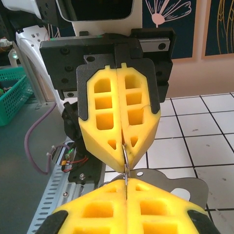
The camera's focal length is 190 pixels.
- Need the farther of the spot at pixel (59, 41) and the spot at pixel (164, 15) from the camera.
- The spot at pixel (164, 15).
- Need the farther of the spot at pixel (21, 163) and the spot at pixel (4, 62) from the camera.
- The spot at pixel (4, 62).
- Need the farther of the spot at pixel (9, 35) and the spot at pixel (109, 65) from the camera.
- The spot at pixel (9, 35).
